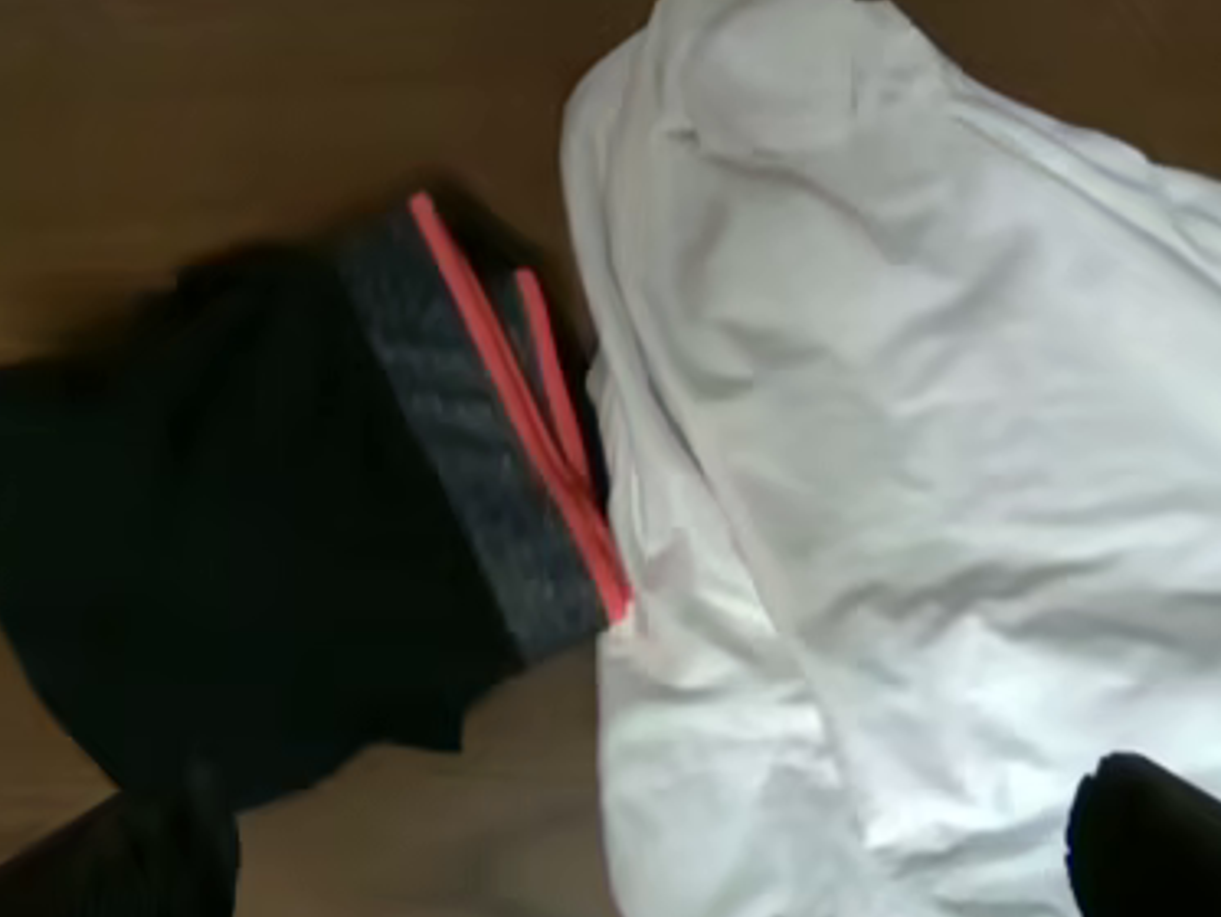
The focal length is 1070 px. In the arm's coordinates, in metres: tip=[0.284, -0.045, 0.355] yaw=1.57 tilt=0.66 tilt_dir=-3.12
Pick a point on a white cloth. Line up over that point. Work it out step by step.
White cloth: at (1124, 463)
Where the gripper would land: (662, 685)
Gap right in the image ~ 0.202 m
Gap up in the image ~ 0.097 m
Image right, in the arm's axes = (cos(yaw), sin(yaw)) = (cos(1.57), sin(1.57)) = (0.001, 1.000)
Image up, in the arm's axes = (-sin(yaw), cos(yaw)) = (-1.000, 0.001)
Move = gap right * image right + gap up * image up = 0.202 * (0.001, 1.000) + 0.097 * (-1.000, 0.001) = (-0.097, 0.202) m
Target = tip + move = (0.284, -0.045) + (-0.097, 0.202) = (0.187, 0.157) m
Length of the move = sqrt((-0.097)**2 + 0.202**2) = 0.224 m
Lined up already (within 0.02 m)? 0.224 >= 0.02, so no
